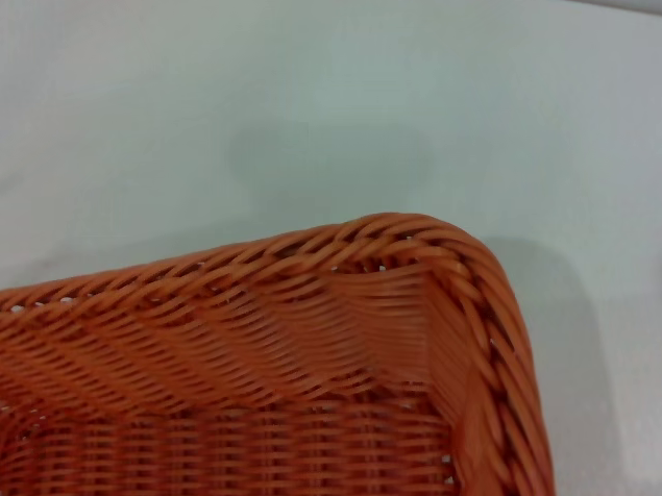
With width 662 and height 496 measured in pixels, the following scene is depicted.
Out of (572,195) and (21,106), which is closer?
(572,195)

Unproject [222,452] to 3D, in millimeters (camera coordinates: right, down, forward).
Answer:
(-44, 84, 261)

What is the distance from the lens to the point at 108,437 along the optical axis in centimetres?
27.7

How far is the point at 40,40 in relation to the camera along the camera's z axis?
0.412m

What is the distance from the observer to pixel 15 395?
0.272 m

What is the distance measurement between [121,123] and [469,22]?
20.1 centimetres

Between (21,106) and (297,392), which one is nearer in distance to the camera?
(297,392)

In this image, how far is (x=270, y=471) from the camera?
254 mm

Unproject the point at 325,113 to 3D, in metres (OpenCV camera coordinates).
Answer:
(-0.003, -0.071, 0.332)

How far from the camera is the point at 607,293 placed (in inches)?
10.29

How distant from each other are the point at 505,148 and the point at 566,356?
0.331 ft

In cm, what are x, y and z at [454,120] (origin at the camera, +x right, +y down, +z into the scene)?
(6.1, -6.3, 31.1)

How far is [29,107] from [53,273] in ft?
0.384

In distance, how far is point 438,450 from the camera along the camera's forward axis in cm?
24.1

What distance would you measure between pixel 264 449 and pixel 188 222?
12.8cm

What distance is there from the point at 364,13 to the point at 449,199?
0.127m

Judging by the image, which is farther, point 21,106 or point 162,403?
point 21,106

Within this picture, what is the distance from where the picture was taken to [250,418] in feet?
0.864

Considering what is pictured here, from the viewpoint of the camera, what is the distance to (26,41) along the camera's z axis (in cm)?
41.6

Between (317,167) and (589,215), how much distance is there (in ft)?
0.429

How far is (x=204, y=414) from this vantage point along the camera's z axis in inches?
10.58
